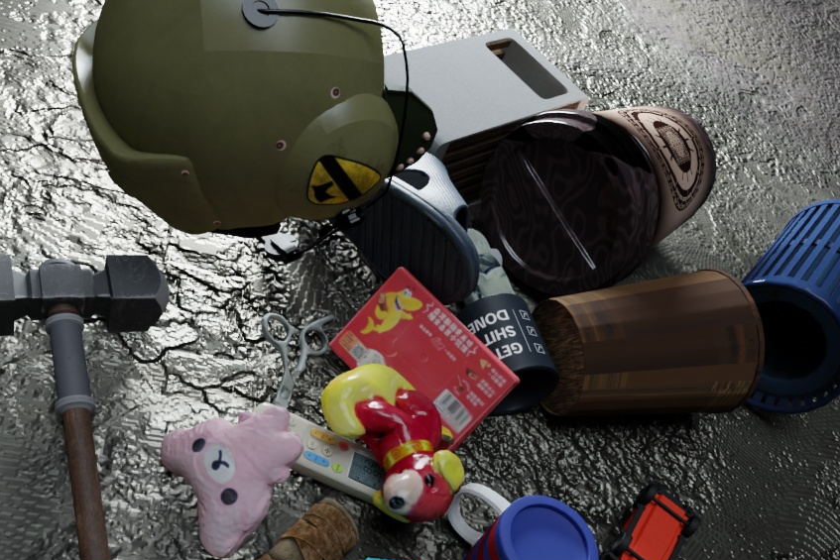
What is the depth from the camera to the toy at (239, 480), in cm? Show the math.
Edges: (170, 432), (230, 555)
Real size parallel to the image plane ≈ 9.3 cm
Size in pixels = √((230 - 170)² + (555 - 432)²) = 137 px
Focal length ≈ 910 px
Depth = focal length × real size / size in pixels = 910 × 9.3 / 137 = 61.8 cm
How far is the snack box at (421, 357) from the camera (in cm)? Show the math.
Edges: (363, 304), (484, 418)
Real size parallel to the image plane ≈ 13.3 cm
Size in pixels = √((484 - 363)² + (418 - 304)²) = 166 px
Depth = focal length × real size / size in pixels = 910 × 13.3 / 166 = 72.9 cm
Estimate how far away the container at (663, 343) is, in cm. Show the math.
Edges: (547, 350), (763, 330)
Real size parallel to the image plane ≈ 19.0 cm
Size in pixels = √((763 - 547)² + (350 - 330)²) = 217 px
Depth = focal length × real size / size in pixels = 910 × 19.0 / 217 = 79.7 cm
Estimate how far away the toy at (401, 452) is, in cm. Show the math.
Edges: (354, 368), (440, 517)
Real size parallel to the image plane ≈ 12.6 cm
Size in pixels = √((440 - 354)² + (517 - 368)²) = 172 px
Depth = focal length × real size / size in pixels = 910 × 12.6 / 172 = 66.7 cm
